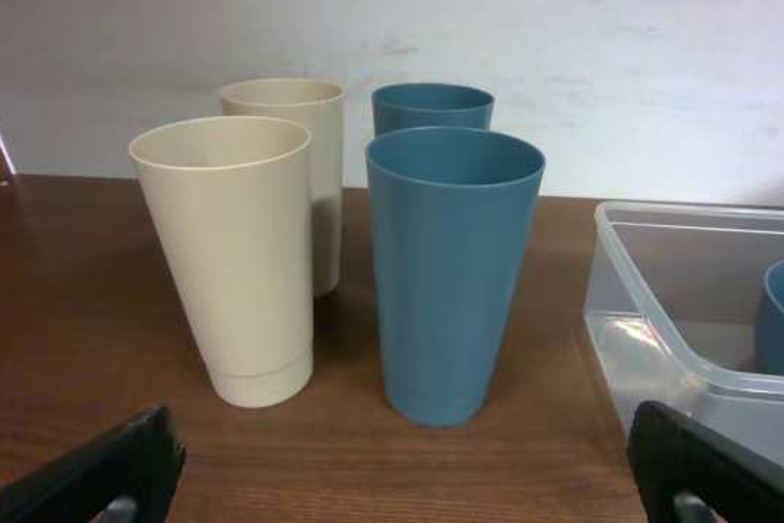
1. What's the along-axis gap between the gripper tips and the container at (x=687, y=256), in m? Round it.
About 0.26 m, forward only.
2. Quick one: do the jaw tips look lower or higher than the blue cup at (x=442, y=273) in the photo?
In the photo, the jaw tips appear lower than the blue cup at (x=442, y=273).
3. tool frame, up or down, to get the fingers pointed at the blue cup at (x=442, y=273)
It's down in the gripper's frame.
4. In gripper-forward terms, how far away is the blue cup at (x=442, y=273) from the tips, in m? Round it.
That'd be 0.13 m.
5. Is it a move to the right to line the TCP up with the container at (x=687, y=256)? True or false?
true
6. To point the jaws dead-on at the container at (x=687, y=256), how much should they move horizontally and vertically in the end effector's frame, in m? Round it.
You'd move 0.22 m right and 0.08 m down.
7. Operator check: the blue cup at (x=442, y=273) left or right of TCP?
Easy: right.
